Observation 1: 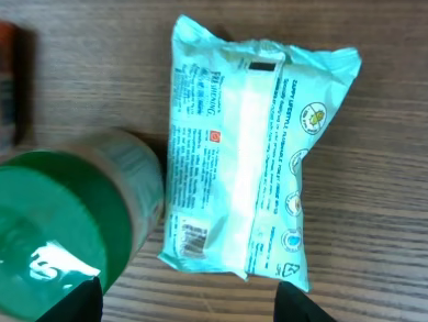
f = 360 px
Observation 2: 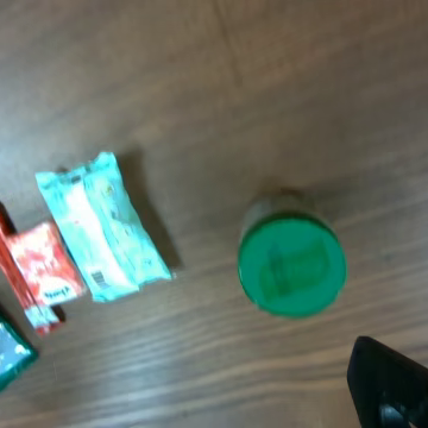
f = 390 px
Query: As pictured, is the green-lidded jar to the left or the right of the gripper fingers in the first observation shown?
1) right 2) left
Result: 2
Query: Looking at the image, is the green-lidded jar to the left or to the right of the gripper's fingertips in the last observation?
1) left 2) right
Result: 2
